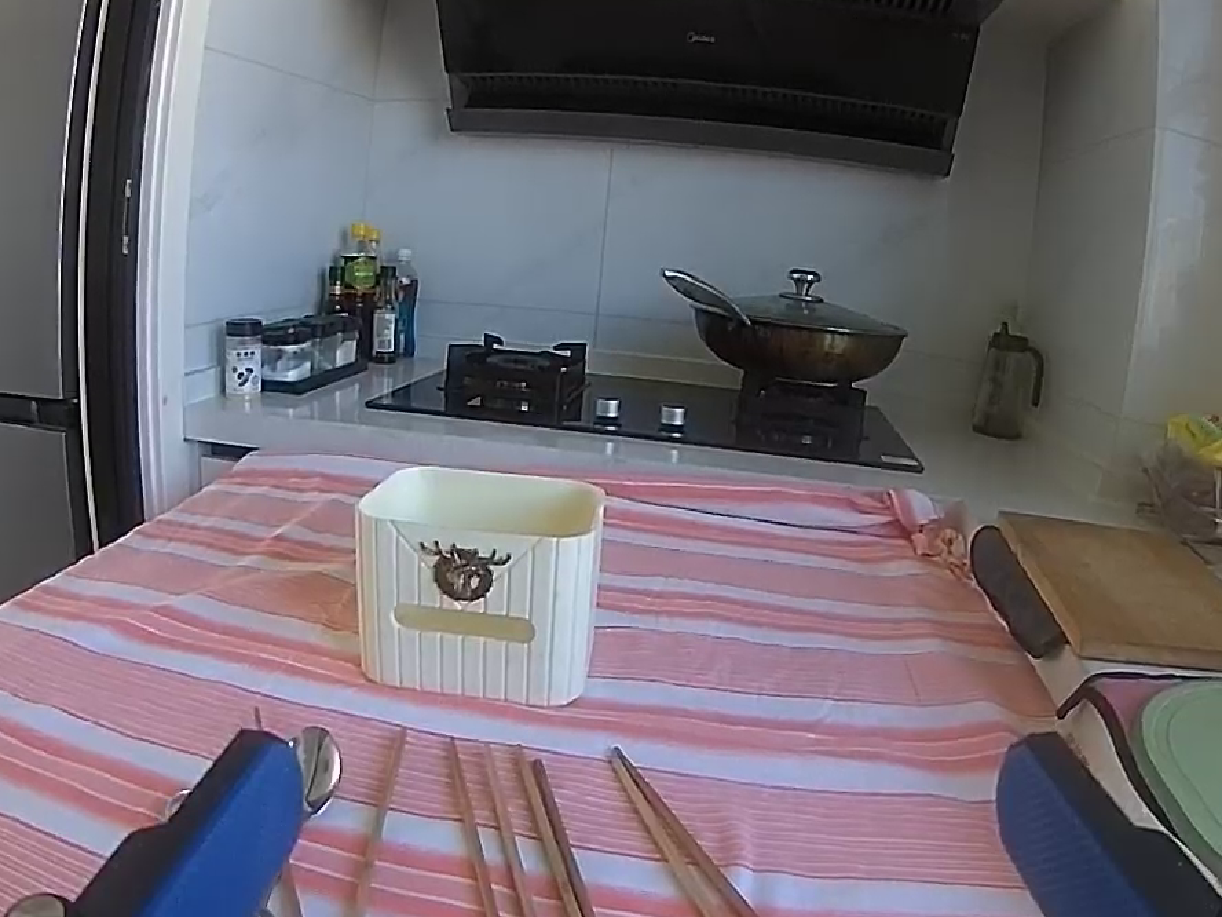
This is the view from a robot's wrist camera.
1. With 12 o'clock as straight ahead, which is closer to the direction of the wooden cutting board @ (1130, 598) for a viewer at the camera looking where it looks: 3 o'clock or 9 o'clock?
3 o'clock
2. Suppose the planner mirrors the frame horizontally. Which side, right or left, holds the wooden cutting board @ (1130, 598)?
left
